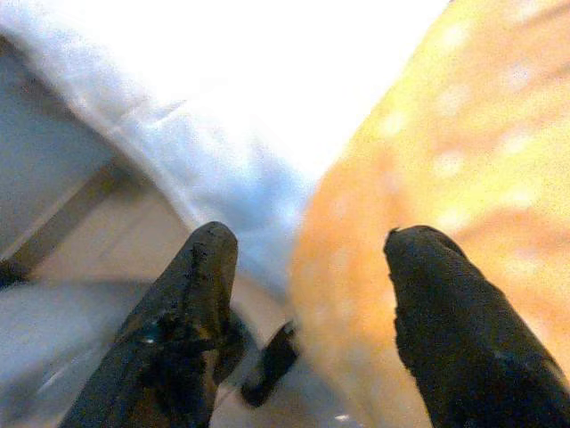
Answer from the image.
Say which is more distant from the camera: point (386,70) or point (254,148).
[a] point (386,70)
[b] point (254,148)
Answer: b
What's the camera depth reading for point (175,270)?
[a] 3.0 inches
[b] 5.7 inches
Answer: a
How much distance separates the camera from point (419,204)?
[a] 34.3 inches
[b] 6.2 inches
[c] 11.0 inches
[d] 19.4 inches
Answer: b
How much extra depth does point (227,56) have over point (132,324)?
[a] 7.7 inches
[b] 3.7 inches
Answer: a
From this vantage point, how far off is point (221,298)?
[a] 3.1 inches
[b] 8.9 inches
[c] 1.9 inches
[d] 5.3 inches
Answer: a
